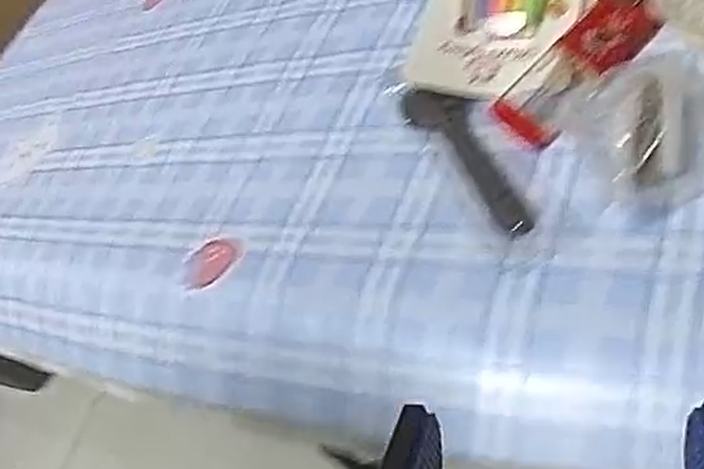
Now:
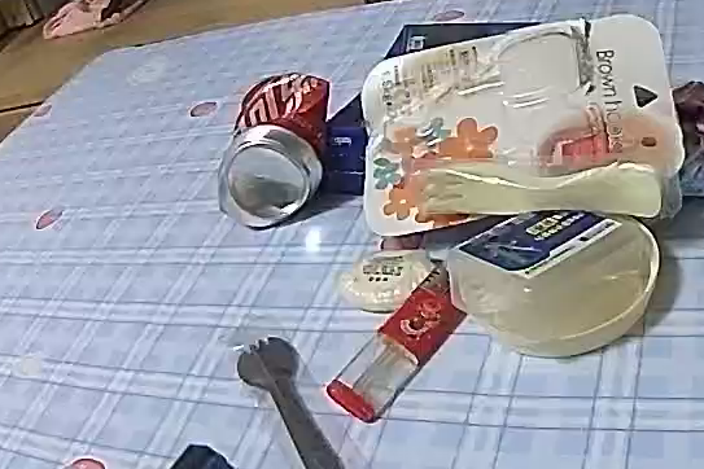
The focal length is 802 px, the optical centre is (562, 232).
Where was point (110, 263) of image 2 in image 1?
[230, 27]
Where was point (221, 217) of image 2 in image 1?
out of view
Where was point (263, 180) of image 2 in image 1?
out of view
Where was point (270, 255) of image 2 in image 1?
out of view
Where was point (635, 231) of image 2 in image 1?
out of view
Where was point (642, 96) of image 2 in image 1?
out of view
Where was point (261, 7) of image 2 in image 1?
out of view
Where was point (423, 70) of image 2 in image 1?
out of view
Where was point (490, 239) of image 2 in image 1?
out of view
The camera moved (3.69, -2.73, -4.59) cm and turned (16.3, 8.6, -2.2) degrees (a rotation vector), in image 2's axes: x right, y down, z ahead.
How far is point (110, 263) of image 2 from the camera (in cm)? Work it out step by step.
Match in image 1: (230, 27)
Lens distortion: too large to triangulate
Depth by eye ~ 45.3 cm
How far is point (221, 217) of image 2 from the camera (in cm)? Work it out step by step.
Match in image 1: out of view, so can't triangulate
Depth by eye ~ 47.2 cm
